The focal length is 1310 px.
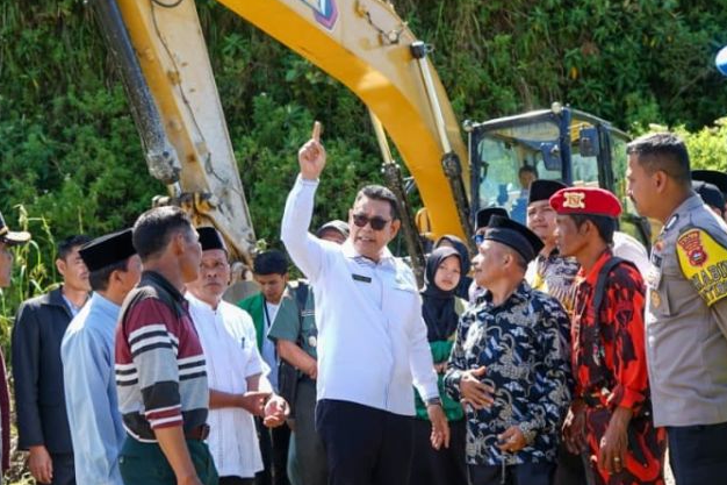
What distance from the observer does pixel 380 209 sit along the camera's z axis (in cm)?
616

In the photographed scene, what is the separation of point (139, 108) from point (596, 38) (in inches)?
380

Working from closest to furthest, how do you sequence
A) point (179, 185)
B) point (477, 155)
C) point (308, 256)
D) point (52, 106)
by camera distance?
point (308, 256) → point (179, 185) → point (477, 155) → point (52, 106)

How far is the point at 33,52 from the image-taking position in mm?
14721

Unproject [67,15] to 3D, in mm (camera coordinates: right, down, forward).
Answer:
(-3359, -2573, 14764)

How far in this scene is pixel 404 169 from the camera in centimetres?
1435

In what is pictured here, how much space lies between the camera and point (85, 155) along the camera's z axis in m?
14.0

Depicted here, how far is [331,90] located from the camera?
15110 mm

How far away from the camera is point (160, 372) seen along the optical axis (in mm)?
4435

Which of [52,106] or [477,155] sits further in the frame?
[52,106]

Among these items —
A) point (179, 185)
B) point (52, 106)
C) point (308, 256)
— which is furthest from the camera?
point (52, 106)

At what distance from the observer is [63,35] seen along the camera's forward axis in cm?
1481

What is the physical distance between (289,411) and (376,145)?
7849mm

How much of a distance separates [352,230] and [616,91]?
1015cm

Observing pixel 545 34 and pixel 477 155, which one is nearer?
pixel 477 155

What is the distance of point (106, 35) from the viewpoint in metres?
7.16

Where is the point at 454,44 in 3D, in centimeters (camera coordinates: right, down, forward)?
(109, -236, 1554)

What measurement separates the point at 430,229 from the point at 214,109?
2.71m

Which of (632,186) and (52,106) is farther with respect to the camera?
(52,106)

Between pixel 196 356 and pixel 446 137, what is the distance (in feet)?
16.4

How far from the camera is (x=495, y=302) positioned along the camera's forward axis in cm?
560

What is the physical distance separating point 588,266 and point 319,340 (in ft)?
4.64

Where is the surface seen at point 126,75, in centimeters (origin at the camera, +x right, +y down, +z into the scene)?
(-130, -92, 713)
